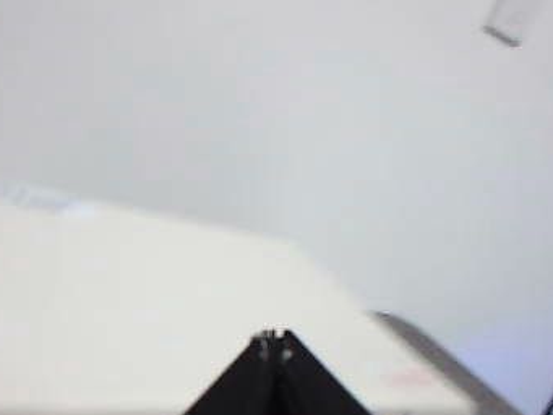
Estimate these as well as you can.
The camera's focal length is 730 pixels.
The depth at the point at (158, 15) is 28.3 inches.
Measured from the camera, the point at (552, 383) is 59.1 inches away.
Of the point at (383, 328) and the point at (250, 227), the more distant from the viewpoint is the point at (250, 227).
The nearer to the camera, of the point at (271, 224) and the point at (30, 261), is the point at (30, 261).
The distance between the lens and the point at (21, 282) is 12.9 inches.
A string stretched from the point at (250, 227) to the point at (271, 224) would measure 1.2 inches.
The straight-line distance between the point at (21, 282) and the point at (552, 383) is 54.8 inches.
Measured in 3D, the distance from the point at (158, 15) to the point at (383, 328) is 15.8 inches.
